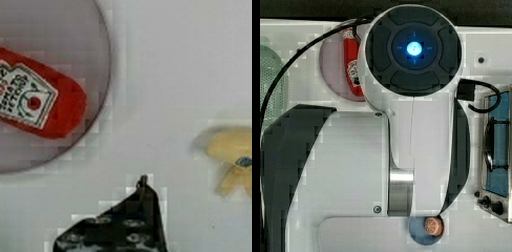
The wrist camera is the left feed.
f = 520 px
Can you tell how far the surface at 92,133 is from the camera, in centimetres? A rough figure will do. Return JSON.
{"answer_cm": 58}

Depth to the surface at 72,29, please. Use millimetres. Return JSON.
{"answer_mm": 568}

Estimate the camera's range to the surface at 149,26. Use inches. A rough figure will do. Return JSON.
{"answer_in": 23}

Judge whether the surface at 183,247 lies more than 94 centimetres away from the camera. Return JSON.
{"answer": false}

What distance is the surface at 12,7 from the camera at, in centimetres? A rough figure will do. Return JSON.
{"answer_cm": 57}

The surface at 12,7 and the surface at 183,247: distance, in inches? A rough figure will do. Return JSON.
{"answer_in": 13}

